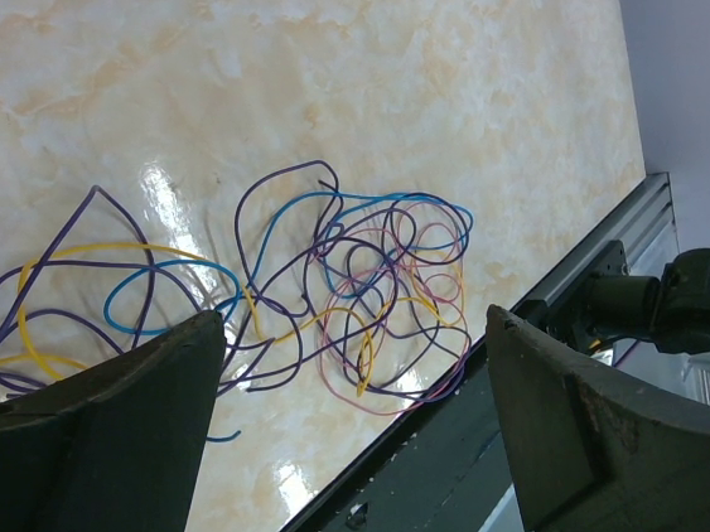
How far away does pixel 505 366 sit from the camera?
5.02 inches

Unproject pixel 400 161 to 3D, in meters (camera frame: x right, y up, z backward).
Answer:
(0.031, 0.072, -0.339)

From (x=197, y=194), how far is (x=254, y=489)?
0.526 feet

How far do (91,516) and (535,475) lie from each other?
87 millimetres

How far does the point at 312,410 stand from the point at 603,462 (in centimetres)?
23.0

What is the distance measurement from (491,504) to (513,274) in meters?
0.195

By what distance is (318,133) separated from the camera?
0.954 feet

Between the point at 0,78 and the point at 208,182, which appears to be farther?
the point at 208,182

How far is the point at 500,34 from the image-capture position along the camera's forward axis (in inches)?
16.48

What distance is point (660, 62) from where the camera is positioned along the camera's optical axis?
0.634 meters

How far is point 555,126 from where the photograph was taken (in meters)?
0.486

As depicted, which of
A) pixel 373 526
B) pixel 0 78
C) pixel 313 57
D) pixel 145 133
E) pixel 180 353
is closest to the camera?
pixel 180 353

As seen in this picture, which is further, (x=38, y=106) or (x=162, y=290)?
(x=162, y=290)

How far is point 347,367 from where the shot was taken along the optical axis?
0.308m

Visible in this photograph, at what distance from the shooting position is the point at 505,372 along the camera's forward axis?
128mm

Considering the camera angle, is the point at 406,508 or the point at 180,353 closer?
the point at 180,353

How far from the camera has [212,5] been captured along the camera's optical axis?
244 millimetres

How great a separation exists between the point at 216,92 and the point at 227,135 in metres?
0.022

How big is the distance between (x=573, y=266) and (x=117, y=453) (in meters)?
0.504

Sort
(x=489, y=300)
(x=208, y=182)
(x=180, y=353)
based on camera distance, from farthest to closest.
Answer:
(x=489, y=300) > (x=208, y=182) > (x=180, y=353)

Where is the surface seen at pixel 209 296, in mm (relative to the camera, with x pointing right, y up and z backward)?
(-73, -16, -247)

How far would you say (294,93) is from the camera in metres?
0.279

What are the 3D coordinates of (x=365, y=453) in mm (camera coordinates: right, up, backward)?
(7, -123, -324)
